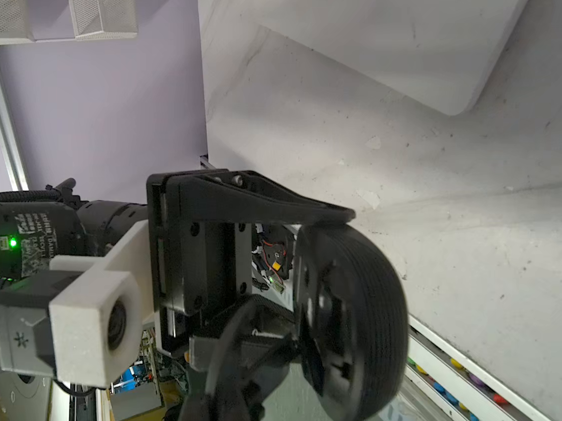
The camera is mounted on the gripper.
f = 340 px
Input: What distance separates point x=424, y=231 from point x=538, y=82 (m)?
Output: About 0.112 meters.
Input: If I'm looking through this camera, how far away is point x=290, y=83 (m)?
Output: About 0.409 meters.
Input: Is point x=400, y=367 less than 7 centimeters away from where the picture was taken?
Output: No.
